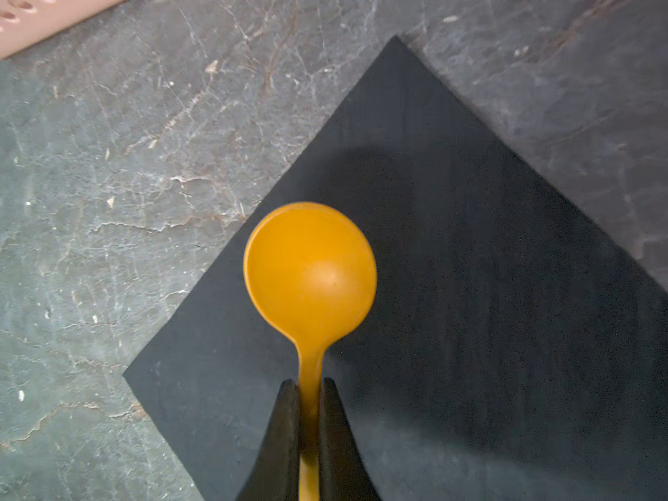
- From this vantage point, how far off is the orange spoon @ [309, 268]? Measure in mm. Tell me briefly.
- 83 millimeters from the camera.
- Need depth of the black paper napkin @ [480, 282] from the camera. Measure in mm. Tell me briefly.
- 101 millimeters from the camera.
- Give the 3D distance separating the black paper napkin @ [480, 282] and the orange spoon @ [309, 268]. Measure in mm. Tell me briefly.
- 60 millimeters or so.
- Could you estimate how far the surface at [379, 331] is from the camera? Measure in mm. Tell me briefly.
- That's 111 millimeters.
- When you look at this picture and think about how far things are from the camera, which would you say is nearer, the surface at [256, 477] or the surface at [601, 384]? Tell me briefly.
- The surface at [256, 477] is nearer.
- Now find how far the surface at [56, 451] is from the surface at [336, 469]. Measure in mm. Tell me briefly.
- Looks like 243 millimeters.
